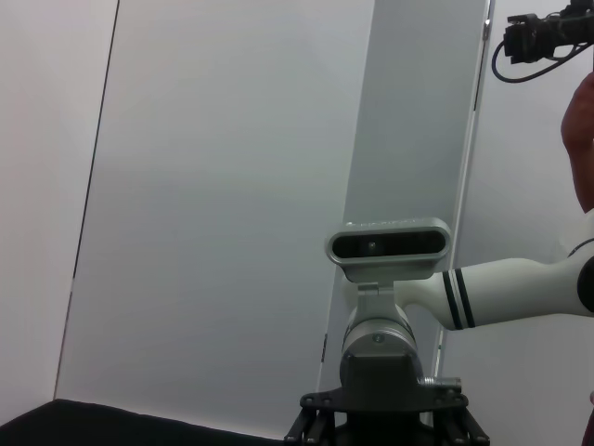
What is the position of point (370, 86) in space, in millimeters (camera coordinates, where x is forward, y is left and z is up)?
(1275, -178, 314)

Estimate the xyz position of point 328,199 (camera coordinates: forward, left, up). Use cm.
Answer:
(80.9, -5.3, 3.9)

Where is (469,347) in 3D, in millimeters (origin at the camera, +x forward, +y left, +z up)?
(1006, -314, -213)

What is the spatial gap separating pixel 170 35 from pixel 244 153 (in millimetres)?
206

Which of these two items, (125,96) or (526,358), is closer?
(125,96)

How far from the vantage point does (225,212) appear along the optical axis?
80.6cm

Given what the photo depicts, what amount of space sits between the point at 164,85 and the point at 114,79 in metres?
0.073

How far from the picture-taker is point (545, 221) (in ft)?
3.924

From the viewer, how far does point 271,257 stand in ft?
2.630

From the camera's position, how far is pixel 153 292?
799mm

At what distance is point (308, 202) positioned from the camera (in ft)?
2.651

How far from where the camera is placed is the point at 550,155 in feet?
3.965

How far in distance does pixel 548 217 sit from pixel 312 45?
674 millimetres

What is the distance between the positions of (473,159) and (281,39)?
1.939 feet

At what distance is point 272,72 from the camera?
2.704 ft

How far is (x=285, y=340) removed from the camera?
2.612 ft

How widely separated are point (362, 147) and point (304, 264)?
20.71 inches

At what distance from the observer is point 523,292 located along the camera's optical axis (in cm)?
56.8

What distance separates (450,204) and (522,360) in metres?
0.359

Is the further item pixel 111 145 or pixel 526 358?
pixel 526 358
